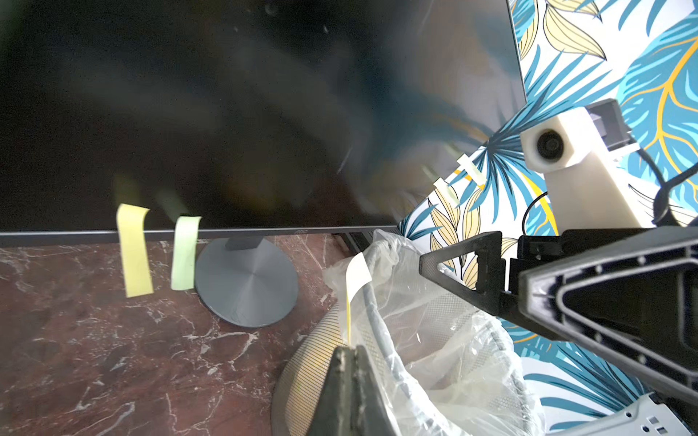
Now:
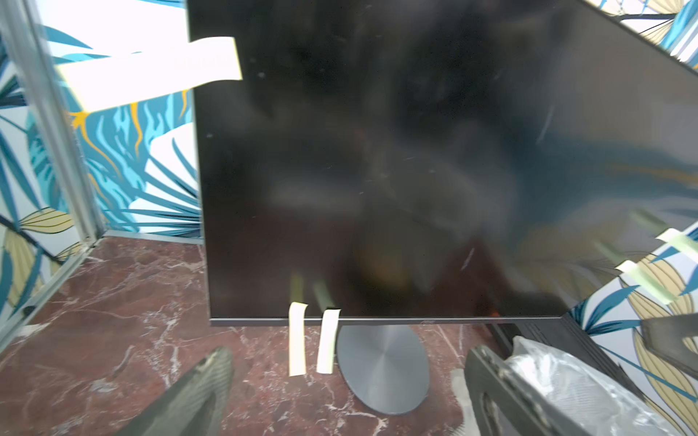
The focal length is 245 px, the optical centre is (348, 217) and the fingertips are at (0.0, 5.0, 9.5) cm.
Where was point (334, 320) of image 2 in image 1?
[192, 231]
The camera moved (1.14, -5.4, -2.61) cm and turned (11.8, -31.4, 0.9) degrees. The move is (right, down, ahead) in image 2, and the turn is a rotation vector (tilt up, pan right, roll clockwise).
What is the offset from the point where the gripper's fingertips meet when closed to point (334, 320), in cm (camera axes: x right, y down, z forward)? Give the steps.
Match in image 1: (192, 231)
Lens distortion: small, but non-square pixels can throw off triangulation
Depth ≈ 32.0 cm
Right of the camera ≈ -1.9 cm
Down from the camera ≈ 12.7 cm
Offset = (right, down, depth) - fingertips = (-1.9, 12.7, 32.0) - (0.0, 5.0, 9.5) = (-1.9, 7.7, 22.5) cm
Between the fingers? no
